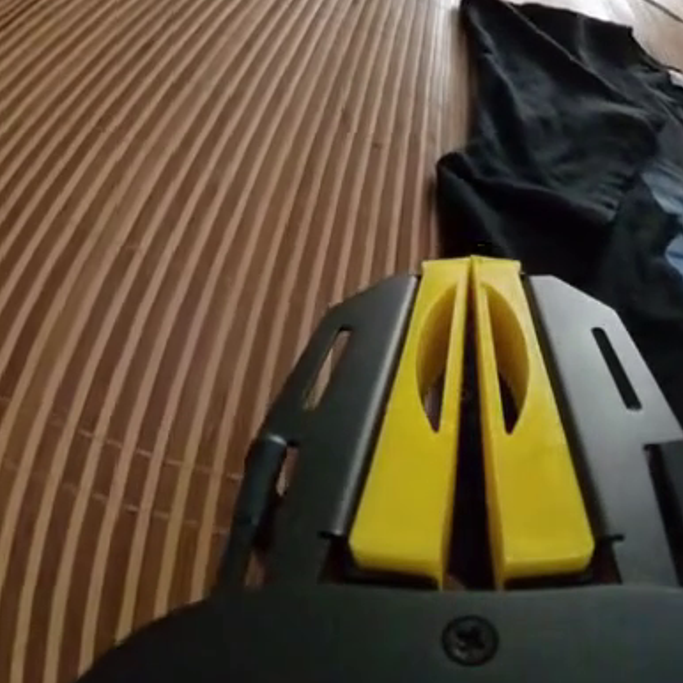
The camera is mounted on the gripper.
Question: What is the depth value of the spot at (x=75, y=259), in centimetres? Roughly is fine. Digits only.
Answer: 50

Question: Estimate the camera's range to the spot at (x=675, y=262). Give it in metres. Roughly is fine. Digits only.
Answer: 0.72

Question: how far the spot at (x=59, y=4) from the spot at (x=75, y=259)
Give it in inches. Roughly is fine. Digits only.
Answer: 21

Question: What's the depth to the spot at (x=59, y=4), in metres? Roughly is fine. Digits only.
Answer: 0.66

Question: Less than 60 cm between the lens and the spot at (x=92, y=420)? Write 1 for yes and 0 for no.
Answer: 1

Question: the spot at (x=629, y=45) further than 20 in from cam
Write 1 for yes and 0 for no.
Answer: 1

